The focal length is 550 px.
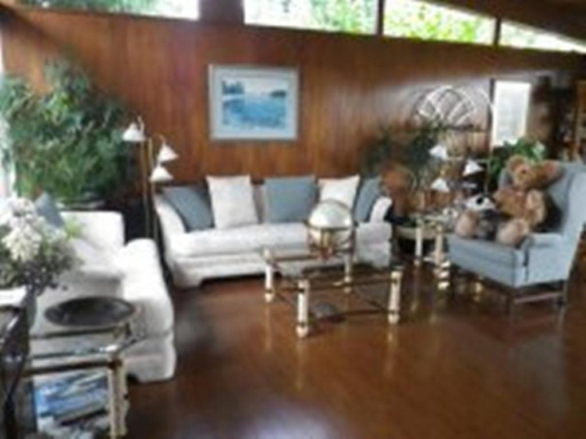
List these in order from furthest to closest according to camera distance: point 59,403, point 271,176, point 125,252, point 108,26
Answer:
point 271,176, point 108,26, point 125,252, point 59,403

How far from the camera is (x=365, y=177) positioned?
5949mm

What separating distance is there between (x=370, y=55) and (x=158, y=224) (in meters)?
2.94

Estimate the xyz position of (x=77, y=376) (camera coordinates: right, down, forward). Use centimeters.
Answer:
(-105, 77, 270)

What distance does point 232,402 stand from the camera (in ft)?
9.58

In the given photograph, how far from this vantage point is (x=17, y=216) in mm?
2389

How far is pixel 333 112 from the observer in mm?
6011

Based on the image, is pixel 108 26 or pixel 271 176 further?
pixel 271 176

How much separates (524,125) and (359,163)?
255 centimetres

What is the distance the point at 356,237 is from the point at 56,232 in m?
2.87

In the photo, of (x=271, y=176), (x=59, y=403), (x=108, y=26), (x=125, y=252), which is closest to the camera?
(x=59, y=403)

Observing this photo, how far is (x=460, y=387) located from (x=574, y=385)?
66 cm

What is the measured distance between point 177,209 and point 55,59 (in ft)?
5.46

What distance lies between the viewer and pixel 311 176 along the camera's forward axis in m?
5.73

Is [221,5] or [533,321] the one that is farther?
[221,5]

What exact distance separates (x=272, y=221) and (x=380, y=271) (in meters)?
1.47

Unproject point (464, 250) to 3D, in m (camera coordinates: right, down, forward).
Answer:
(1.44, 0.26, 4.62)

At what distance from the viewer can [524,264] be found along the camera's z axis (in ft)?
13.8

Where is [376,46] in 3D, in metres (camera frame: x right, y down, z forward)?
(0.92, -1.90, 6.05)

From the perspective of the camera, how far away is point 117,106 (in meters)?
4.74

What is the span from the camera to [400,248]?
595 centimetres

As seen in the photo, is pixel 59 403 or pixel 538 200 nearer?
pixel 59 403

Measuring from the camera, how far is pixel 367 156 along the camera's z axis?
611 centimetres
